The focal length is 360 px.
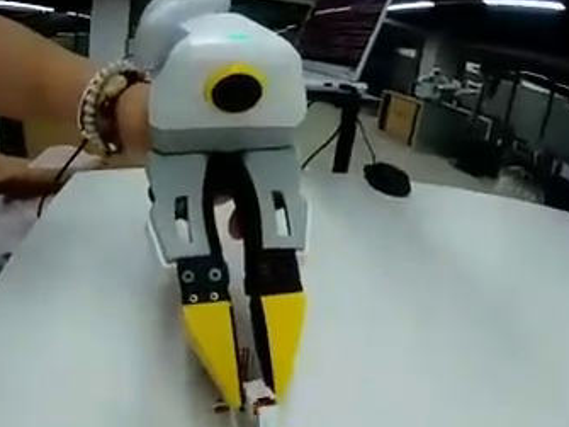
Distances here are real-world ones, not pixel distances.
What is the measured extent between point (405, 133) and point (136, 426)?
4744 millimetres

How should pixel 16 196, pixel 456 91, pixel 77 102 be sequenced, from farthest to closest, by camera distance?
1. pixel 456 91
2. pixel 16 196
3. pixel 77 102

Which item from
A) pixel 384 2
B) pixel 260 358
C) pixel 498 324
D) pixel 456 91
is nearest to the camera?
pixel 260 358

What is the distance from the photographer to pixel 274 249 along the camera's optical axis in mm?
171

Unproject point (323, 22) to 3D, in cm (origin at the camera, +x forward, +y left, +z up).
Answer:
(65.8, -8.2, 39.1)

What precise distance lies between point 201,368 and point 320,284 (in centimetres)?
13.4

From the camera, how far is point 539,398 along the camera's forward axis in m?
0.204

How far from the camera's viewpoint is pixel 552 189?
340.7cm

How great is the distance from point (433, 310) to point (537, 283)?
8.25 inches

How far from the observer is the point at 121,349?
0.206 m

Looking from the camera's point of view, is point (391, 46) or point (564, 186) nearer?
point (564, 186)

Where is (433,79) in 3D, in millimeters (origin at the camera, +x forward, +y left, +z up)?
(4772, -2182, 2068)

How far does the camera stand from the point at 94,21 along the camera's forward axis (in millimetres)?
4623

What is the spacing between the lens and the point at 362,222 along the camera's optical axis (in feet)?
1.431

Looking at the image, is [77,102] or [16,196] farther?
[16,196]

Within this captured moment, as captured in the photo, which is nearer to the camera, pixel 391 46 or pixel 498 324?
pixel 498 324

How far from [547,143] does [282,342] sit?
17.201 ft

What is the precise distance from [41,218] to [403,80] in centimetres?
545.8

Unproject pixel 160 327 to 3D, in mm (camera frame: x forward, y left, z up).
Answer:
(230, 86, -77)

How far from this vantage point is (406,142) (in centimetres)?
444.7

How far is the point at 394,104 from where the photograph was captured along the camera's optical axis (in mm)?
4499

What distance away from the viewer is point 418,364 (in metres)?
0.229

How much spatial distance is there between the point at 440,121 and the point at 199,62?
15.826ft
